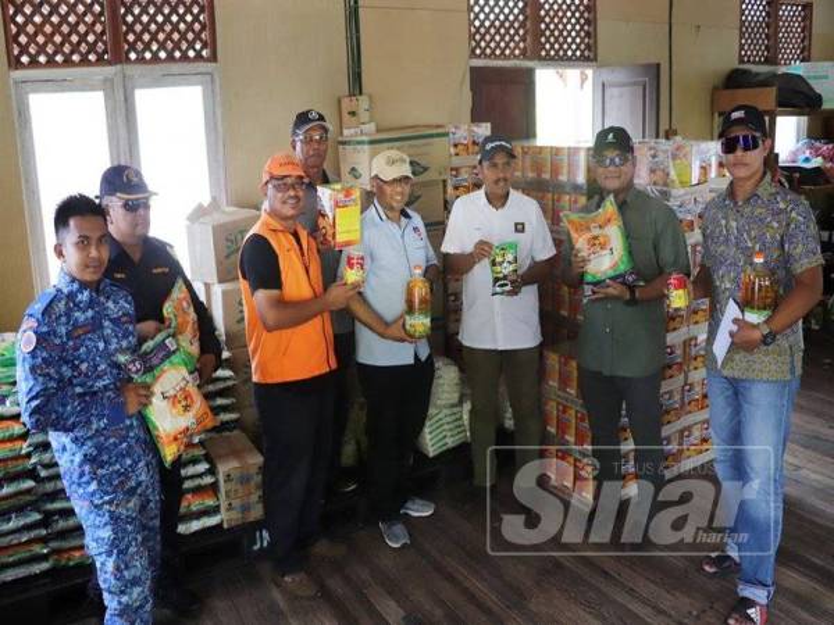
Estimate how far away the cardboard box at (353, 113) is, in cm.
416.8
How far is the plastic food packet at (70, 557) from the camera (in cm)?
292.2
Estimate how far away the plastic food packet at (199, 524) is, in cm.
314.3
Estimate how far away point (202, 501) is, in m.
3.15
